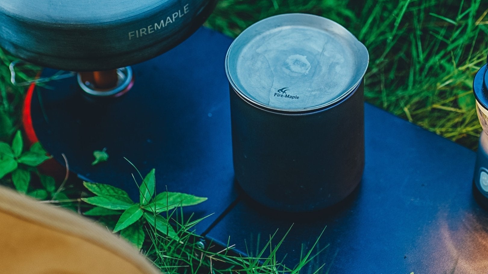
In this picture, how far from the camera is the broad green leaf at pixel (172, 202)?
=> about 0.774 meters
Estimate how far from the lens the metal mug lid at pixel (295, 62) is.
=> about 0.735 meters
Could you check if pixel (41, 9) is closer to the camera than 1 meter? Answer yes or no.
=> yes
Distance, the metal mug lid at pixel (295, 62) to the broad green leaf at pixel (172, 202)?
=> about 0.136 meters
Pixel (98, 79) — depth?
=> about 0.844 meters
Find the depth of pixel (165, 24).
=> about 0.757 meters
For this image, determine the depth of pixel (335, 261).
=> about 0.767 meters
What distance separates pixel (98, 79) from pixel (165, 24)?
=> about 0.112 meters
